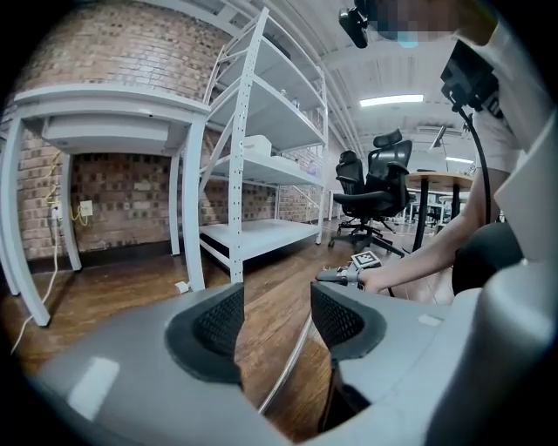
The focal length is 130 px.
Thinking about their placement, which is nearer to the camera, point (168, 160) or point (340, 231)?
point (168, 160)

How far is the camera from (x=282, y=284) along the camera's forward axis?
0.61 metres

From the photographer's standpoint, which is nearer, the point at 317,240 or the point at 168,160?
the point at 168,160

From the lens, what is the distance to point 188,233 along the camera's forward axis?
428 millimetres

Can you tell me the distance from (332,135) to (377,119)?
1561 millimetres

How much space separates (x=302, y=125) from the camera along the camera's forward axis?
0.87 m

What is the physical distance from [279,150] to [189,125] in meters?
1.25

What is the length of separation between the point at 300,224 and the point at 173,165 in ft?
3.84

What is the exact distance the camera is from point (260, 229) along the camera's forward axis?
986 millimetres

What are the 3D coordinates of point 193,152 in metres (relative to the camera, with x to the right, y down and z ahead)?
(-0.302, -0.240, 0.394)

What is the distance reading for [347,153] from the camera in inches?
57.90

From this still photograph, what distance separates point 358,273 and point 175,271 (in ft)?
2.82

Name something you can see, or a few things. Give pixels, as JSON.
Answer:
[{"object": "rod", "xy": [292, 361]}]

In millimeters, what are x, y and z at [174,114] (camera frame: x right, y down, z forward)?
(-354, -361, 305)

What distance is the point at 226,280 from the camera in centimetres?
60.2

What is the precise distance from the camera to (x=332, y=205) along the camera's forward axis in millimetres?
3381

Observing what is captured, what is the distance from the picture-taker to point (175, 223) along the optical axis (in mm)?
757

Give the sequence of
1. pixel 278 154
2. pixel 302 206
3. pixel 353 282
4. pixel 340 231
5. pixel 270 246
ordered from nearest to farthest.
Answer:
pixel 353 282 < pixel 270 246 < pixel 278 154 < pixel 340 231 < pixel 302 206
